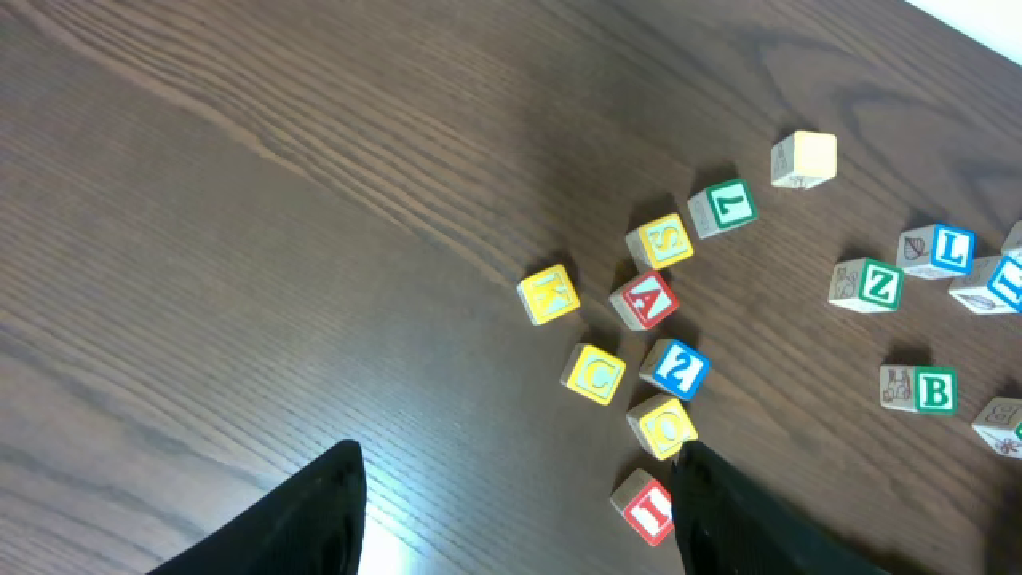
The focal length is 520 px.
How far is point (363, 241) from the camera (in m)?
0.353
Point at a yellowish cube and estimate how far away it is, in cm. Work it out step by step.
Location: (548, 294)
Edges: (524, 305), (572, 284)
Size in pixels = sqrt((572 - 524)**2 + (305 - 284)**2) = 52 px
Actual size ~ 3.3 cm
Distance from the camera = focal length * actual size / size in pixels = 520 * 3.3 / 52 = 33.0 cm
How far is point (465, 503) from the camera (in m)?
0.342
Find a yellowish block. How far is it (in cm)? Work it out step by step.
Location: (804, 158)
Edges: (804, 131), (804, 189)
Size in pixels = 189 - 131 = 58 px
Actual size ~ 4.0 cm
Distance from the camera = focal length * actual size / size in pixels = 520 * 4.0 / 58 = 35.9 cm
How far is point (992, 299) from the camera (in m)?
0.359
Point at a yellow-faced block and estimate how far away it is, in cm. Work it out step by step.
Location: (658, 241)
Edges: (633, 255), (686, 232)
Size in pixels = sqrt((686 - 633)**2 + (255 - 232)**2) = 58 px
Actual size ~ 3.7 cm
Distance from the camera = focal length * actual size / size in pixels = 520 * 3.7 / 58 = 33.2 cm
